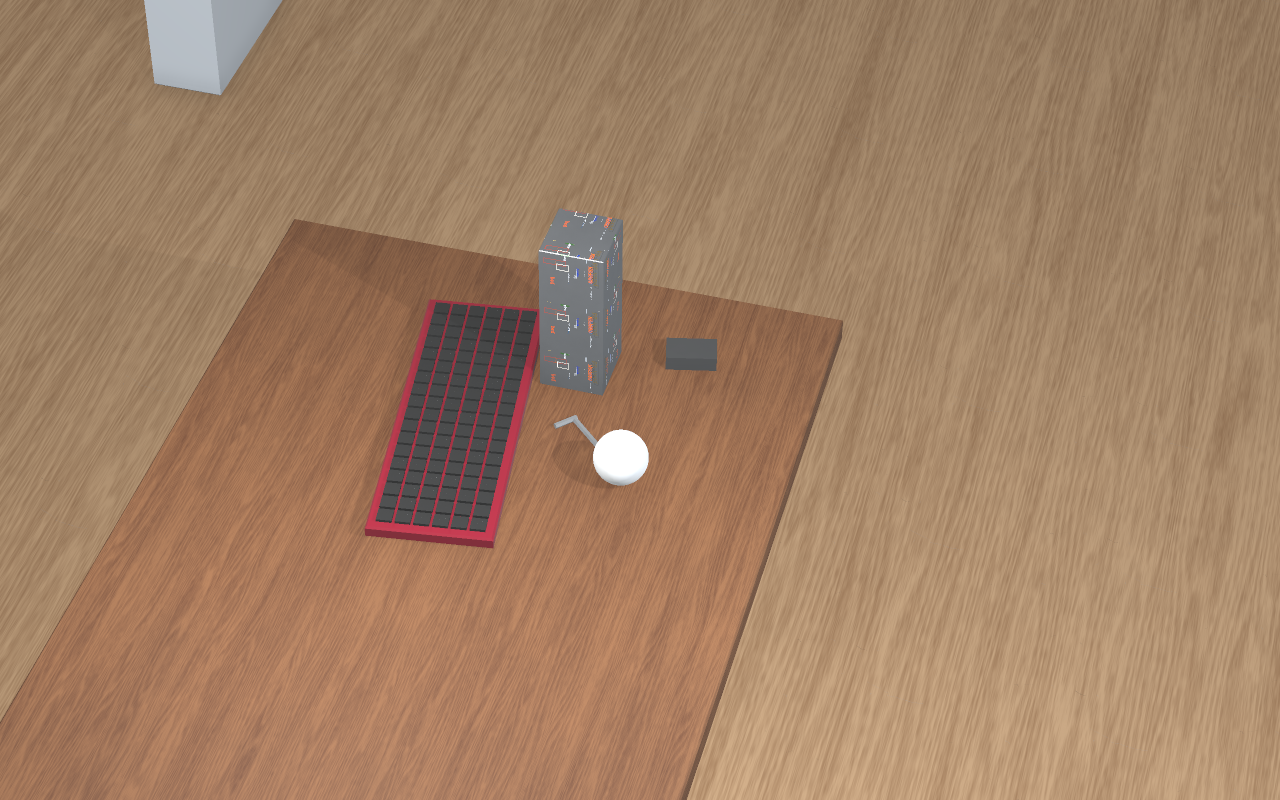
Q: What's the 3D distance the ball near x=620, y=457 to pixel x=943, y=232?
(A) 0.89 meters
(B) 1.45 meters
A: B
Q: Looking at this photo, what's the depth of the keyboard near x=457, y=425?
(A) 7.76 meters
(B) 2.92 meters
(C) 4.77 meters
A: B
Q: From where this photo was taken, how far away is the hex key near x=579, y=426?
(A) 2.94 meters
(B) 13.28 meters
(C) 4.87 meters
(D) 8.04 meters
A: A
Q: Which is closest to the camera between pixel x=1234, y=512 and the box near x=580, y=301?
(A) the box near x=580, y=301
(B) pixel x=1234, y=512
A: A
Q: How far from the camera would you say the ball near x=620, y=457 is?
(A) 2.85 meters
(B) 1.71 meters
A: A
